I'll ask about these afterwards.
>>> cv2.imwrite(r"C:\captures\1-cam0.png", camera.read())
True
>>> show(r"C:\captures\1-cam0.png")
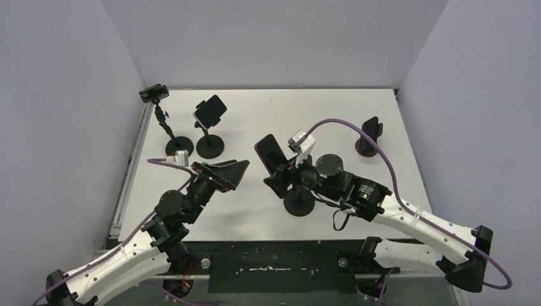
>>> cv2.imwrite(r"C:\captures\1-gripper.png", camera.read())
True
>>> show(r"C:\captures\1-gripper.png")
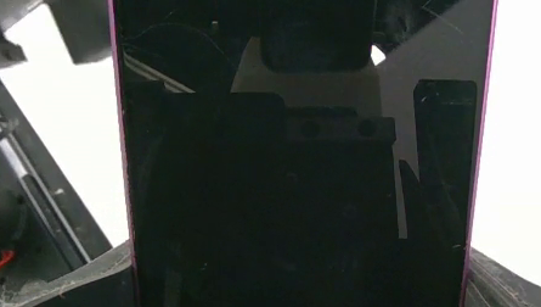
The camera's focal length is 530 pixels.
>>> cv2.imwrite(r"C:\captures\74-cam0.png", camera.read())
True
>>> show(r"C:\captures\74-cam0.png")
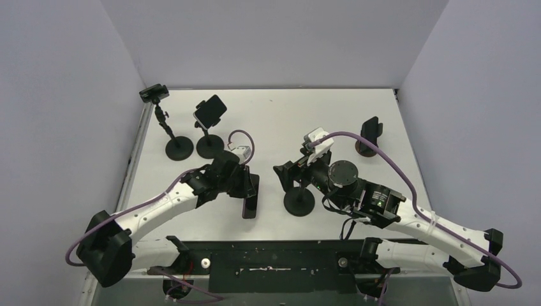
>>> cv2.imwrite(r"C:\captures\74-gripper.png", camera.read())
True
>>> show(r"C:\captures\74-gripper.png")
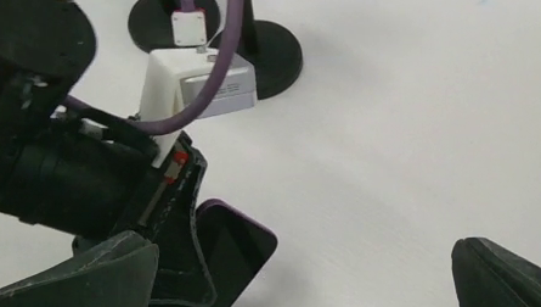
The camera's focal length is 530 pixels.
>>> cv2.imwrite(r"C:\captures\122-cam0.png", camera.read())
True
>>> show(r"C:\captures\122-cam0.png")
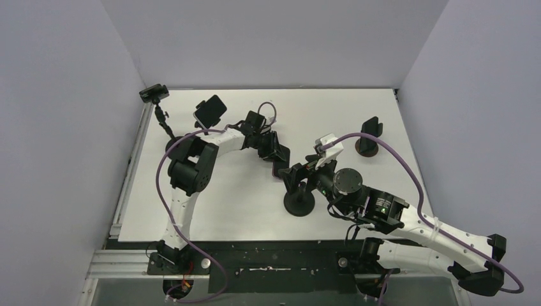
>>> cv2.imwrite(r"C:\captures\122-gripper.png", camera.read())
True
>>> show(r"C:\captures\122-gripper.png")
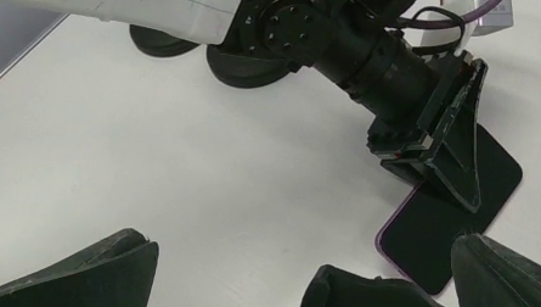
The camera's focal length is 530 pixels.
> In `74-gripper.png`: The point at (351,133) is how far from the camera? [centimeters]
54.6 cm
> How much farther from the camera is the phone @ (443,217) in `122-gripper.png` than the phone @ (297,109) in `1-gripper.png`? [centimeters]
34.3 cm
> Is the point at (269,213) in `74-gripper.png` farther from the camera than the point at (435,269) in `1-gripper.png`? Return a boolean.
True
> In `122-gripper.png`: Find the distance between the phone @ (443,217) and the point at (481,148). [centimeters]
7.8 cm
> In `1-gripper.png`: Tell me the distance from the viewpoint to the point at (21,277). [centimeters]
47.3 cm
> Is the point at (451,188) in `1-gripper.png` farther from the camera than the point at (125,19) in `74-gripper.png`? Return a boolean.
False
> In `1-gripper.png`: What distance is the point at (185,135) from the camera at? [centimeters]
9.8 cm
